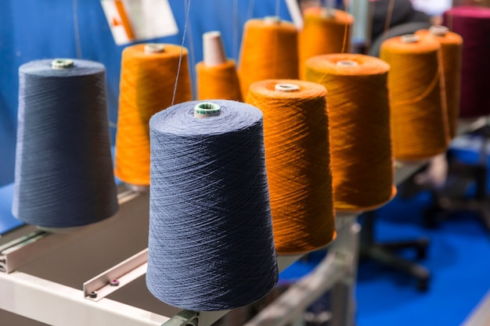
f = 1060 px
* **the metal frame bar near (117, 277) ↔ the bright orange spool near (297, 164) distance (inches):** 9.1
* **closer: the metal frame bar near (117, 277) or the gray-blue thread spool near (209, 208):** gray-blue thread spool
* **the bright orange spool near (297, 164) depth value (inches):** 44.3
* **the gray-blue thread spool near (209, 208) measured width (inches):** 4.4
